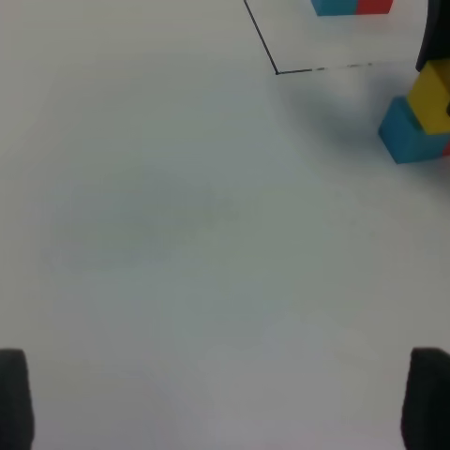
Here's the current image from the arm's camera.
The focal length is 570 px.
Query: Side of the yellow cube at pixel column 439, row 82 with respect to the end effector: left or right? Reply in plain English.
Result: Relative to the gripper, the yellow cube at pixel column 439, row 82 is on the right.
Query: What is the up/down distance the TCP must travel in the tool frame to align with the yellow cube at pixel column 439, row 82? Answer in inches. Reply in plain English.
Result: In end-effector coordinates, the vertical delta from the gripper's pointing axis to the yellow cube at pixel column 439, row 82 is 0.5 in up.
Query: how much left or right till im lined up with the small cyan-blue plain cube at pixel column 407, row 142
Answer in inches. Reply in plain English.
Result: The arm's lateral step to align the jaws with the small cyan-blue plain cube at pixel column 407, row 142 is 6.2 in to the right.
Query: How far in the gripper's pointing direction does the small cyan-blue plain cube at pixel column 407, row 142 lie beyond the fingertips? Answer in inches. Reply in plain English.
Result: The gripper's remaining advance to be level with the small cyan-blue plain cube at pixel column 407, row 142 is 13.4 in.
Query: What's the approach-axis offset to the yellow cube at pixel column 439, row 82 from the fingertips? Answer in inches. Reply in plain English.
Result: Along the gripper's pointing direction, the yellow cube at pixel column 439, row 82 lies ahead of the fingertips by 12.3 in.
